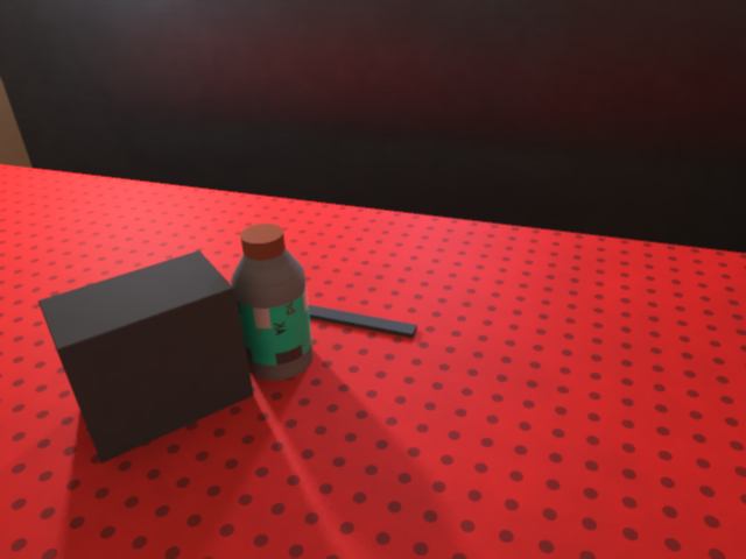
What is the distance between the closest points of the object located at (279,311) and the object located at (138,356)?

0.9 cm

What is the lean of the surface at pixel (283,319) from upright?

0°

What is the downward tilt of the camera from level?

32°

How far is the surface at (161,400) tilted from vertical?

0°

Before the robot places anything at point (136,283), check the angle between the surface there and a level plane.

0°

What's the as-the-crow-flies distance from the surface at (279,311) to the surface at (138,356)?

9.8 cm

